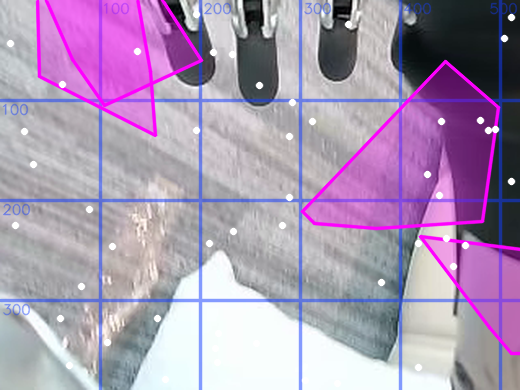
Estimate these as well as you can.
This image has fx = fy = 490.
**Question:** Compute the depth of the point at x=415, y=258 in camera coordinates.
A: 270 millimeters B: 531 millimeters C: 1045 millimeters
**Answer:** B

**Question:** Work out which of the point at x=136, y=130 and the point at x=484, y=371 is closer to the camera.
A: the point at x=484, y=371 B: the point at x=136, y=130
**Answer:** A

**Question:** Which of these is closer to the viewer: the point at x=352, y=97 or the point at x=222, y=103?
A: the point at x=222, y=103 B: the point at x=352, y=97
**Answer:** A

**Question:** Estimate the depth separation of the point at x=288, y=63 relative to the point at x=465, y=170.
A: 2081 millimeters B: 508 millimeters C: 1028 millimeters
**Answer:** B

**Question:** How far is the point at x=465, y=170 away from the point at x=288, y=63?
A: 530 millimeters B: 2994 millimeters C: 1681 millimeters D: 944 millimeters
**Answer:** A

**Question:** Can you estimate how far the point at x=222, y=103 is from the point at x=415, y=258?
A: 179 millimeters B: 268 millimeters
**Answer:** B

